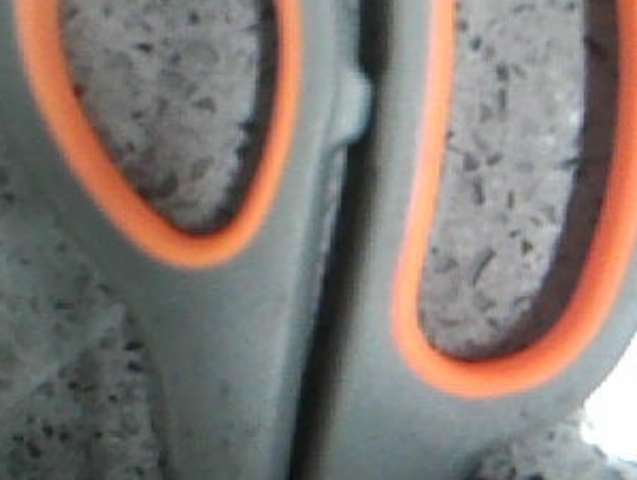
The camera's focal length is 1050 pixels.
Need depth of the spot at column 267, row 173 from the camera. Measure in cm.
11.4 centimetres from the camera.

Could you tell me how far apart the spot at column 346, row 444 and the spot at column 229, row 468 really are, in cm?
Roughly 1.3 centimetres in a straight line.

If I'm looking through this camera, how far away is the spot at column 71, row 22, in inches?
Approximately 4.7 inches.

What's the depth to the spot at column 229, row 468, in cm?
Close to 11.6 centimetres.

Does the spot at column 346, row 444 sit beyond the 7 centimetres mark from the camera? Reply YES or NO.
YES

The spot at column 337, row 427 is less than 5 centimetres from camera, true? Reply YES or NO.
NO

